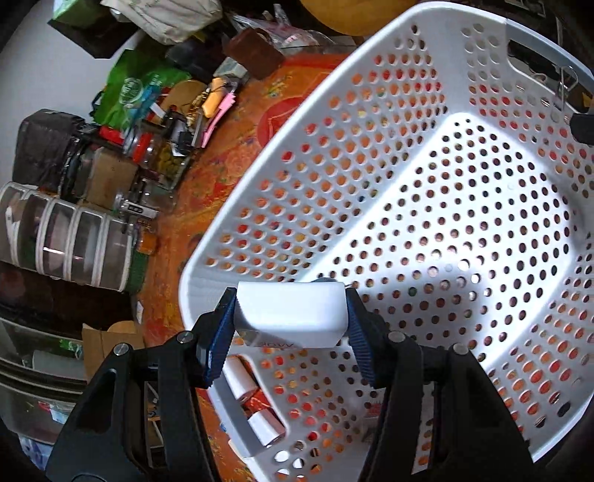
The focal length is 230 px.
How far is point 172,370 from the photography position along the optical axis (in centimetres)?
5.4

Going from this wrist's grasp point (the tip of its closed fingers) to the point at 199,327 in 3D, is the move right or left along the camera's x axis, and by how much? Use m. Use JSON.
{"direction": "left", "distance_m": 0.036}

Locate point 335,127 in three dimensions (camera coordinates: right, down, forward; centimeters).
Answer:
(2.9, -6.8, 13.4)

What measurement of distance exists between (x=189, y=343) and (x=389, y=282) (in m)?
0.159

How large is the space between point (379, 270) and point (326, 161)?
3.99 inches

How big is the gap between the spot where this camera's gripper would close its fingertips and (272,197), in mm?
64

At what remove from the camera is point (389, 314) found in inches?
6.59

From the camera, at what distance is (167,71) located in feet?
2.346

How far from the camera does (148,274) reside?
0.575 metres

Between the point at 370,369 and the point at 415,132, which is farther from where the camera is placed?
the point at 415,132

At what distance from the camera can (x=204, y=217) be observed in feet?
1.365

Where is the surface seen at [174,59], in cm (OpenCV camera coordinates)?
(-53.8, -80.8, 72.5)

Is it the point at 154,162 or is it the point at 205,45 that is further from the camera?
the point at 205,45

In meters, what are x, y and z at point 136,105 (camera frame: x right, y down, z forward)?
(-0.668, -0.552, 0.709)

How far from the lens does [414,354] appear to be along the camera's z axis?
60mm

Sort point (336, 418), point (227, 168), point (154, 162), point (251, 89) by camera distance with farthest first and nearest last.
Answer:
point (154, 162) > point (251, 89) > point (227, 168) > point (336, 418)

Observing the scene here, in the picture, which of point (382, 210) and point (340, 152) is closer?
point (340, 152)

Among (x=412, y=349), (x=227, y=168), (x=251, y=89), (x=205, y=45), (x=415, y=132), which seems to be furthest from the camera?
(x=205, y=45)

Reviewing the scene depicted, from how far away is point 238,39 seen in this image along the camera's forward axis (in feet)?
1.136

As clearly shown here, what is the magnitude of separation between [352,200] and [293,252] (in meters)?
0.069

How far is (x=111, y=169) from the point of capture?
2.389ft

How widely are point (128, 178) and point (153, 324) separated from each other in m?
0.672

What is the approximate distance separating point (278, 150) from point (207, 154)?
0.421 m

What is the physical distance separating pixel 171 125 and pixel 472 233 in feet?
2.231

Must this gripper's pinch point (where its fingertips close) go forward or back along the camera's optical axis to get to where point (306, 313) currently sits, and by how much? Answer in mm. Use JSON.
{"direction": "back", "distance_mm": 31}

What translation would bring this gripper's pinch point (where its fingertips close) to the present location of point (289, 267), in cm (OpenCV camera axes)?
(-0.1, -0.3, 7.9)

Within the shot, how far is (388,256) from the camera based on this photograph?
0.181m
